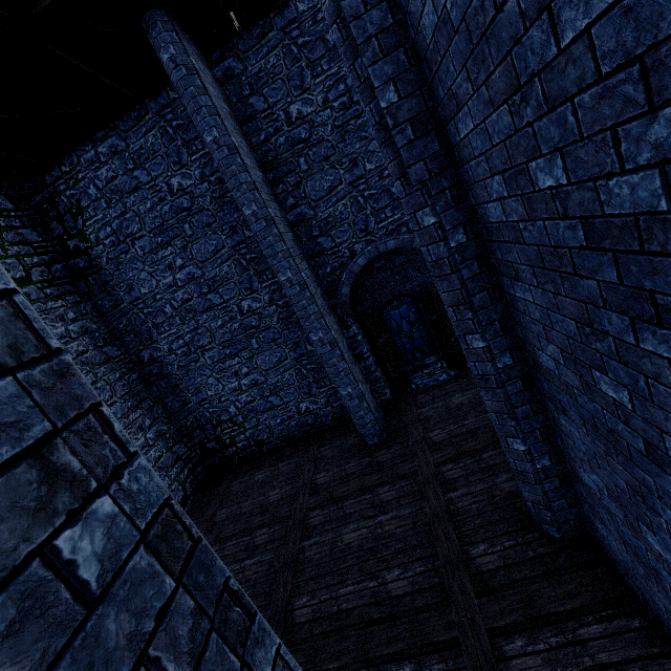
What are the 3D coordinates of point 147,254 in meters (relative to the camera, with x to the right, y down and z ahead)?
(-5.14, -2.22, 9.17)

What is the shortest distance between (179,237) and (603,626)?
10.6 metres

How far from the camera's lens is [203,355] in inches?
392

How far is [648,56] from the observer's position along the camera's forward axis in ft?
3.68

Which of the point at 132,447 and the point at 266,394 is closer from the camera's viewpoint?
the point at 132,447

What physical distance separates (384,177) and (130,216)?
22.0 feet

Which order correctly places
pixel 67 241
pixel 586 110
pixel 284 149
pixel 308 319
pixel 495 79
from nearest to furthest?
1. pixel 586 110
2. pixel 495 79
3. pixel 308 319
4. pixel 284 149
5. pixel 67 241

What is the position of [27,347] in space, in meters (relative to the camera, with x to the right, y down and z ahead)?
(-0.82, 0.03, 0.90)

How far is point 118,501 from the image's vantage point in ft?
3.08

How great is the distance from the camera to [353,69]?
3.23 m

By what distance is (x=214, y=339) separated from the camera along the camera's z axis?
32.0 ft

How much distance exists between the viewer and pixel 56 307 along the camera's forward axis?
855 cm

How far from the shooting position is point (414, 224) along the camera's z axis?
363cm

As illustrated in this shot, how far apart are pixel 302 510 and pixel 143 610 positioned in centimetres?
735

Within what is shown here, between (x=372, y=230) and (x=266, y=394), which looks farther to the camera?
(x=266, y=394)

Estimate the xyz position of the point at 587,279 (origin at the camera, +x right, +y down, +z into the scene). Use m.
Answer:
(1.50, -0.33, 2.00)

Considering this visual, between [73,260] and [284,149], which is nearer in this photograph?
[284,149]

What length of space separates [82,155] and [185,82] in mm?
4295

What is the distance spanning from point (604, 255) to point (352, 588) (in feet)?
19.0

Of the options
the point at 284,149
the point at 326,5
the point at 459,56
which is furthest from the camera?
the point at 284,149

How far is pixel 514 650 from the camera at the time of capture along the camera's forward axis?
3.78 metres

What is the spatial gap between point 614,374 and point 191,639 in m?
2.60

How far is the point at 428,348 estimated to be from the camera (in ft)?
41.1
